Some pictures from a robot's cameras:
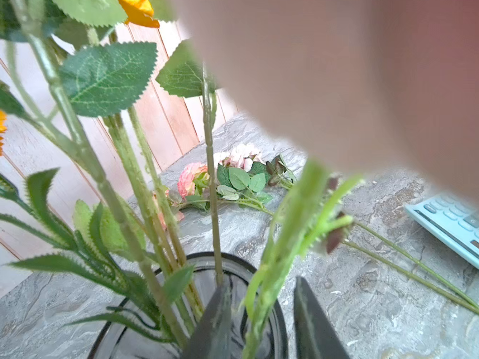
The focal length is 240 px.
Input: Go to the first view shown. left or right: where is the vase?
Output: Left.
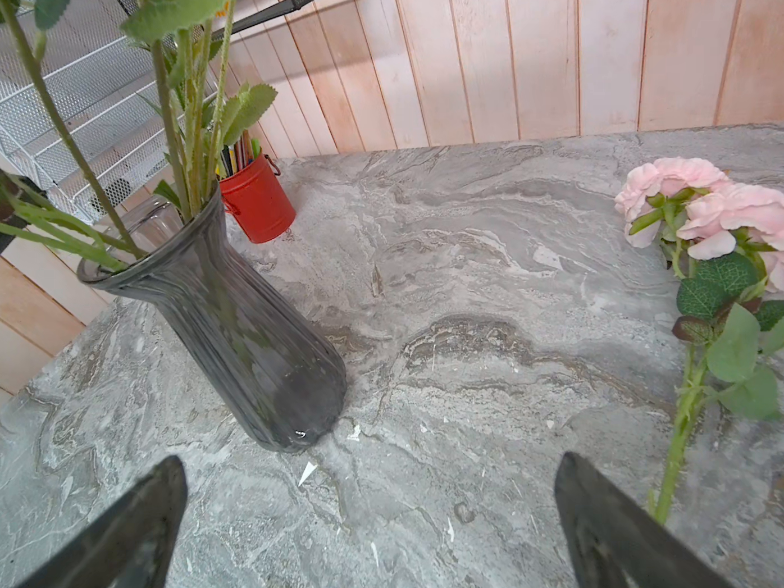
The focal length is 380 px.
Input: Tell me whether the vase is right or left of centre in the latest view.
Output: Left.
